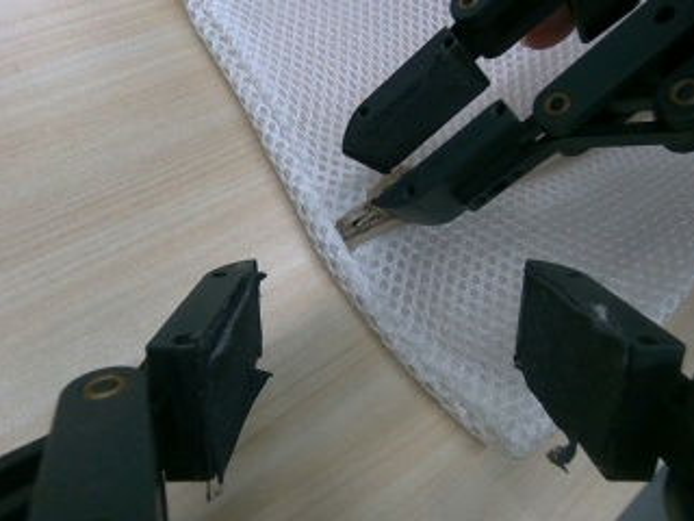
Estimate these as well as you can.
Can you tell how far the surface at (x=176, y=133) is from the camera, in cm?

15.1 centimeters from the camera.

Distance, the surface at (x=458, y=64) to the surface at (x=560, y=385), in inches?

Close to 3.1 inches.

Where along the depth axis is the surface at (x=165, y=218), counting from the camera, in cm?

13.9 centimeters.

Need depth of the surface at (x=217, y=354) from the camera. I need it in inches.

Depth: 2.8 inches.

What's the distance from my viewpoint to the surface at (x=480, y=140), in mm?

109 millimeters.

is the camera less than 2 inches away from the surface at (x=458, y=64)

Nope.

